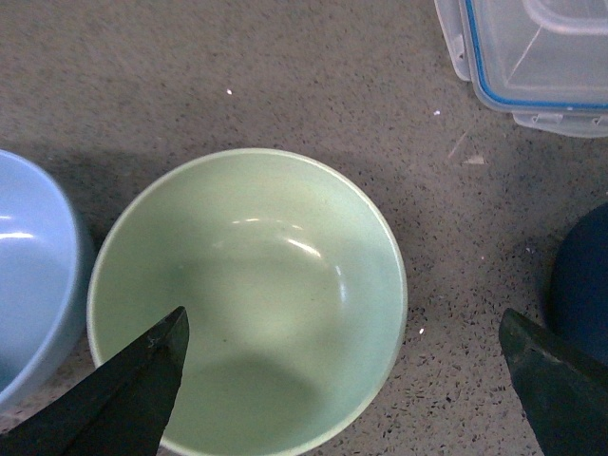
Which one is more distant from the lens: pixel 159,363 or pixel 312,288?
[A] pixel 159,363 [B] pixel 312,288
Answer: B
Which one is more distant from the lens: pixel 448,114 or pixel 361,247?
[A] pixel 361,247 [B] pixel 448,114
Answer: B
Which one is more distant from the lens: pixel 180,319 or pixel 573,308?
[A] pixel 180,319 [B] pixel 573,308
Answer: B
Looking at this photo, what's the depth of pixel 204,321?
[A] 19.5 centimeters [B] 9.3 centimeters
Answer: A
